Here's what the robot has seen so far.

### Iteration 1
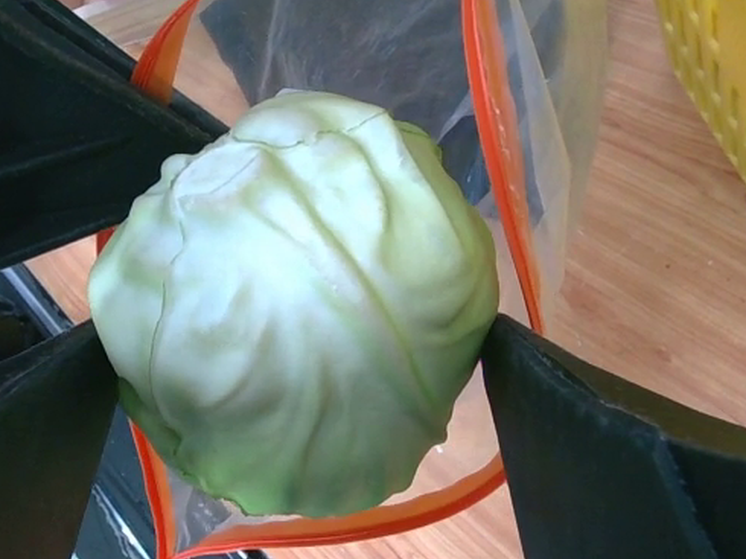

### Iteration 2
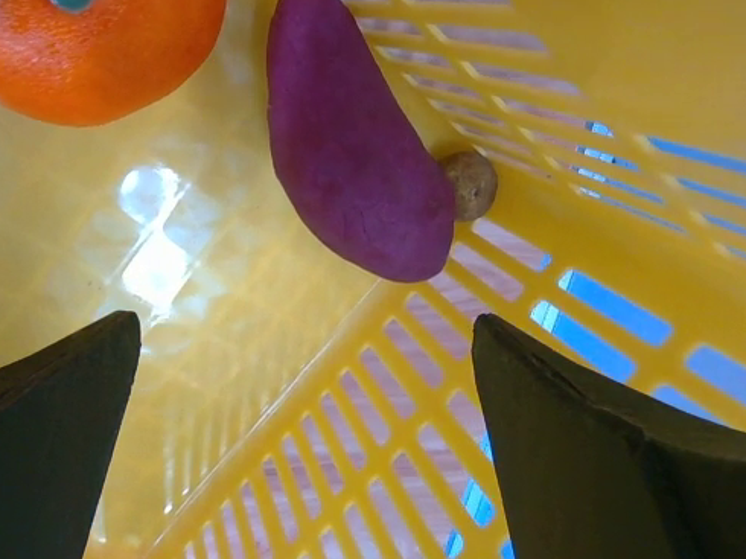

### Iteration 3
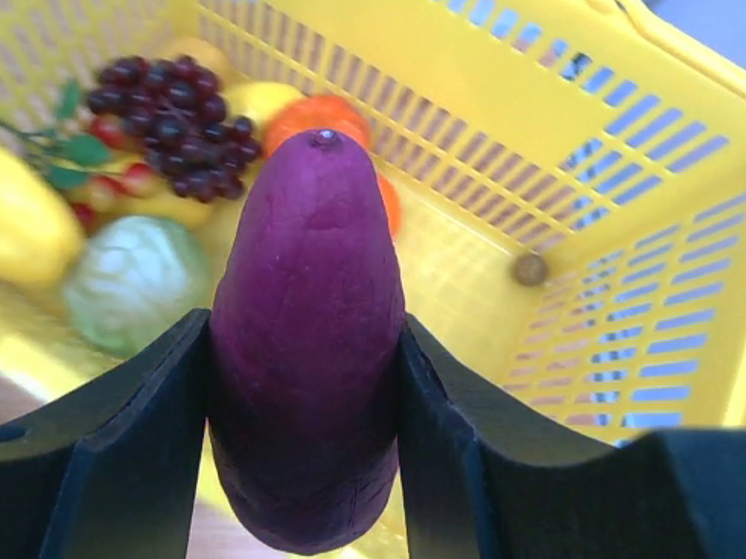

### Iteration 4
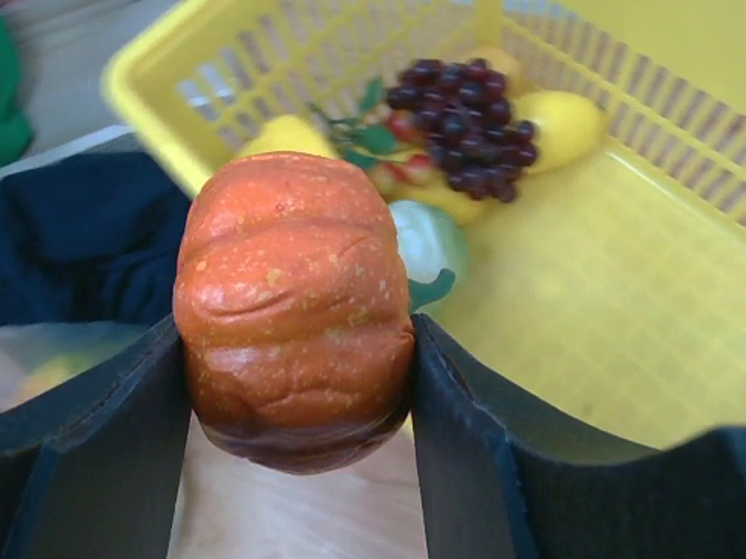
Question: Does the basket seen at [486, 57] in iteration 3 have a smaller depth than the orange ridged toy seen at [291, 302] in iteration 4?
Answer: No.

